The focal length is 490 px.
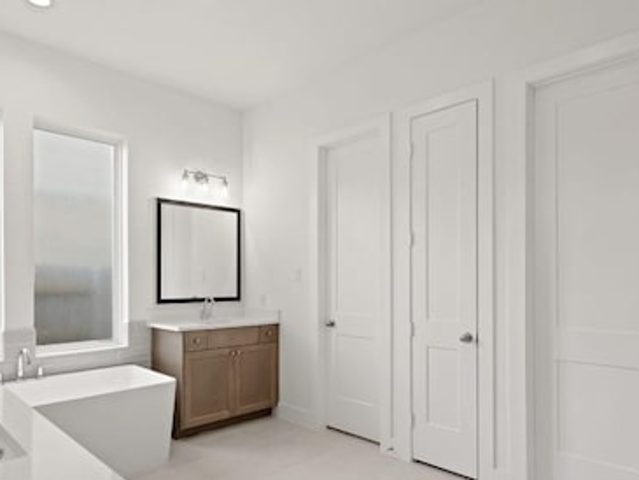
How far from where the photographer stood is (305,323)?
159 inches

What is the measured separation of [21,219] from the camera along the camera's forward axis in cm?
321

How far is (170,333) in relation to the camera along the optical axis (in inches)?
144

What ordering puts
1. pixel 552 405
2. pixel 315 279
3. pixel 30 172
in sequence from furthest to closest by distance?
pixel 315 279, pixel 30 172, pixel 552 405

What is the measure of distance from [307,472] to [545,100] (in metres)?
2.59

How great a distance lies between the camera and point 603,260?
2.68 metres

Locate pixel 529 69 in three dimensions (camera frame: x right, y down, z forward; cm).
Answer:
(113, -91, 293)

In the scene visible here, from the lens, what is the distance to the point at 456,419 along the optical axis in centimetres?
307

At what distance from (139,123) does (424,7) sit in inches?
89.4

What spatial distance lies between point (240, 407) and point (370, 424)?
41.6 inches

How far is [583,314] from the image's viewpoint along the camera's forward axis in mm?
2708

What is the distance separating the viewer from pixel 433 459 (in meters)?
3.14

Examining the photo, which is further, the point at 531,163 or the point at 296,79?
the point at 296,79

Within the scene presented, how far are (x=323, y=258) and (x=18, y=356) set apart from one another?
235 cm

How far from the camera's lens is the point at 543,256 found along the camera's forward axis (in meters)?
2.86

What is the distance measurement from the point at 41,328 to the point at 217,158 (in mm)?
2125

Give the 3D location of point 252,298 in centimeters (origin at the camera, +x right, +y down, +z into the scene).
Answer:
(-64, 57, 451)

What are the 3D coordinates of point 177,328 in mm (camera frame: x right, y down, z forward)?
(-1073, 671, 3520)

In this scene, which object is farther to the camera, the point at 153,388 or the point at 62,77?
the point at 62,77

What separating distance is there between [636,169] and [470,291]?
102 centimetres

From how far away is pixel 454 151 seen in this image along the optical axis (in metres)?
3.23

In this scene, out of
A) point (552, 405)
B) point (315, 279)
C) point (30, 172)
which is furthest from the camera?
point (315, 279)

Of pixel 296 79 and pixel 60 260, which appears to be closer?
pixel 60 260
